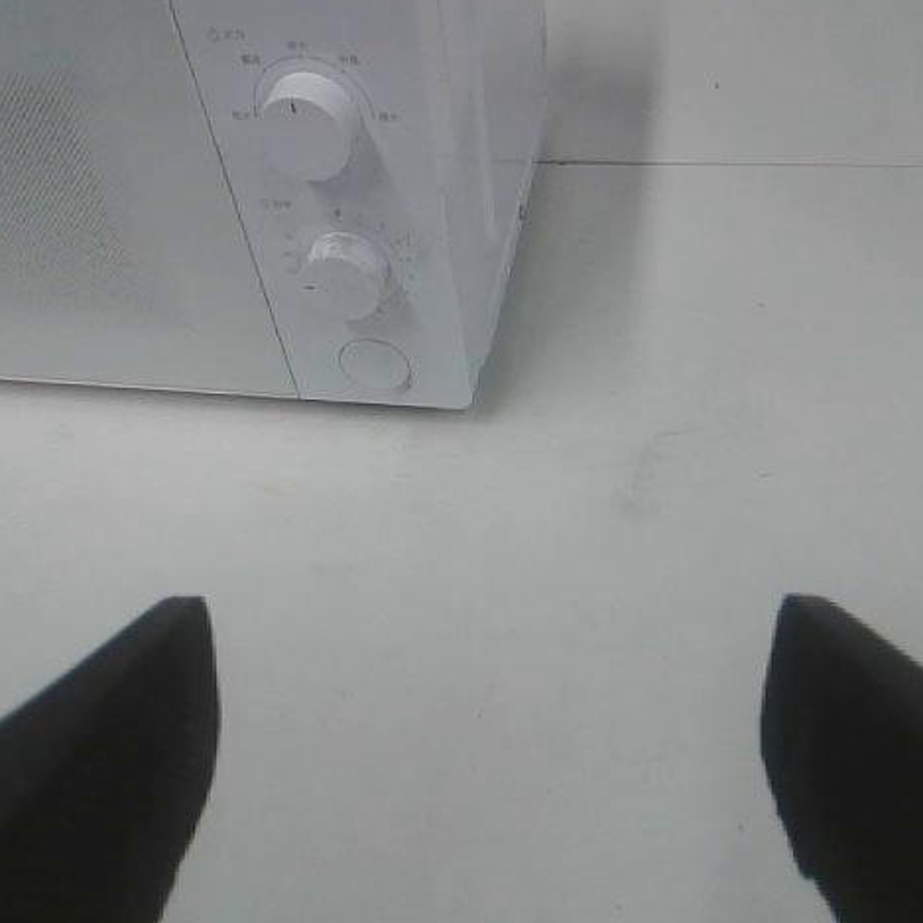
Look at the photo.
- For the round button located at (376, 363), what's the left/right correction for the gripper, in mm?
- left 46 mm
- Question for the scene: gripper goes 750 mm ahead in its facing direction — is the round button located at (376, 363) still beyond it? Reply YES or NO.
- NO
